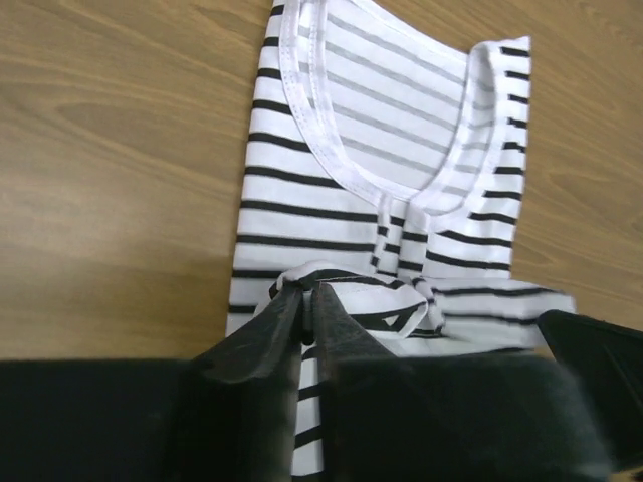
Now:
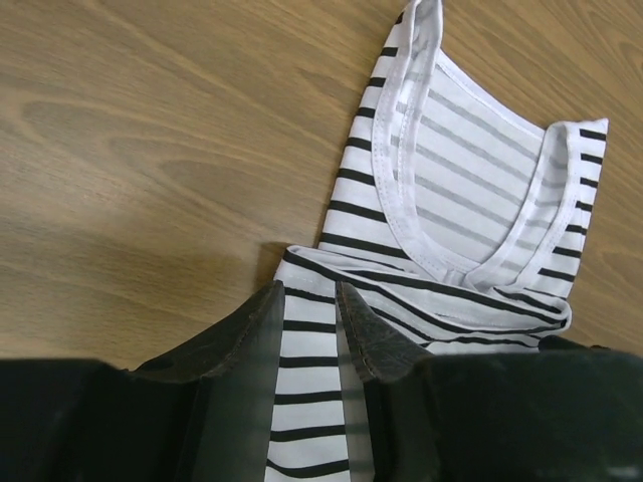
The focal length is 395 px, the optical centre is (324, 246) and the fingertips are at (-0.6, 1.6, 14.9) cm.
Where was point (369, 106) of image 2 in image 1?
[273, 35]
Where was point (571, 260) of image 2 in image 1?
[514, 178]
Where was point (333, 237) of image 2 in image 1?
[257, 170]
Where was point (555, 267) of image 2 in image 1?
[499, 187]
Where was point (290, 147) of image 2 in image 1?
[197, 84]
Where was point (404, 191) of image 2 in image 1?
[324, 119]
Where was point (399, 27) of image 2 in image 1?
out of view
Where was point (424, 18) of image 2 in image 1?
out of view
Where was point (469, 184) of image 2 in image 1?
[396, 111]
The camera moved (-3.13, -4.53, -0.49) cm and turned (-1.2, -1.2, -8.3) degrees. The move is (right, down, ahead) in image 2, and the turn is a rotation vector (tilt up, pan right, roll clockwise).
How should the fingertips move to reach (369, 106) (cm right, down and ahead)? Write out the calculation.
Match in image 1: (273, 35)
Lens distortion: small
With the camera's turn undone = (273, 35) rotated by (1.2, 1.2, 8.3) degrees = (313, 20)
Parallax in y = 20 - 106 = -86 px
Pixels from centre = 20 - 246 = -226 px
Depth = (focal length * move down - pixels from centre * move ahead) / parallax = (395 * (-4.53) - (-226) * (-0.49)) / (-86) = (-1789.35 - 110.74) / (-86) = -1900.09 / (-86) = 22.1 cm
Right of the camera = (x - centre x) * depth / focal length = (369 - 324) * 22.1 / 395 = 2.5 cm
Down from the camera = (y - centre y) * depth / focal length = (106 - 246) * 22.1 / 395 = -7.8 cm
From the fingertips = (right, down, depth) - fingertips = (2.5, -7.8, 22.1) - (-0.6, 1.6, 14.9) = (3.1, -9.4, 7.2) cm
Between the fingers? no
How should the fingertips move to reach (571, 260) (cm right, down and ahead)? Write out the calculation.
Match in image 1: (514, 178)
Lens distortion: small
With the camera's turn undone = (514, 178) rotated by (1.2, 1.2, 8.3) degrees = (533, 198)
Parallax in y = 198 - 260 = -62 px
Pixels from centre = 198 - 246 = -48 px
Depth = (focal length * move down - pixels from centre * move ahead) / parallax = (395 * (-4.53) - (-48) * (-0.49)) / (-62) = (-1789.35 - 23.52) / (-62) = -1812.87 / (-62) = 29.2 cm
Right of the camera ≈ 18.5 cm
Down from the camera ≈ 1.0 cm
From the fingertips = (right, down, depth) - fingertips = (18.5, 1.0, 29.2) - (-0.6, 1.6, 14.9) = (19.1, -0.6, 14.3) cm
Between the fingers? no
